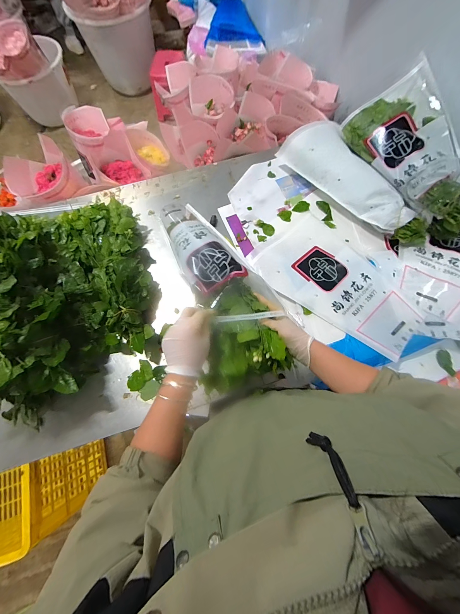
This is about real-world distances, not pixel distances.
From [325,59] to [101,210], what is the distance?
1.210 m

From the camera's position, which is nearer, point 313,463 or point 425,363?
point 313,463

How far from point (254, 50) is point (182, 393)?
202.1 cm

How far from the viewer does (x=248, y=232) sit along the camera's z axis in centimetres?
77.3

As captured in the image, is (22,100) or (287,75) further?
(22,100)

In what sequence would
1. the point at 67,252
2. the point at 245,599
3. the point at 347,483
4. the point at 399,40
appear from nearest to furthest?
the point at 245,599 < the point at 347,483 < the point at 67,252 < the point at 399,40

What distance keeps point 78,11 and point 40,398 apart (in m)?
2.342

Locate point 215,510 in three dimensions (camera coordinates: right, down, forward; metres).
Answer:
(-0.011, 0.154, 0.181)

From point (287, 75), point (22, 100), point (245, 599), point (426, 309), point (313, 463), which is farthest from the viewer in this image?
point (22, 100)

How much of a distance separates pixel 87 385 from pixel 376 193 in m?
0.971

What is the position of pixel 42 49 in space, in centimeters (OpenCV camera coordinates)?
(-122.8, -167.8, 156.4)

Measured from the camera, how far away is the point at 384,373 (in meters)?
0.385

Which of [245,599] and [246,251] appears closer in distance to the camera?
[245,599]

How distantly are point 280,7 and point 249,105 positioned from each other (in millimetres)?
978

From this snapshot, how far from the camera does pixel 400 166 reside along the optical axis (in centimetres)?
65.7

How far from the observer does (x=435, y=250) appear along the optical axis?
65.9 cm

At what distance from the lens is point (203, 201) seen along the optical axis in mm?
810

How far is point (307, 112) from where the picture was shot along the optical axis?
3.272 ft

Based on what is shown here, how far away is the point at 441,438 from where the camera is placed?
20.0 centimetres

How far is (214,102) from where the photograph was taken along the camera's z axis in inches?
41.66

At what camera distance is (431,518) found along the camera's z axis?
0.486 feet

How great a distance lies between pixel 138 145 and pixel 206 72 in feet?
1.367

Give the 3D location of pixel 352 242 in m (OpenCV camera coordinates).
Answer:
(0.376, -0.198, 0.732)
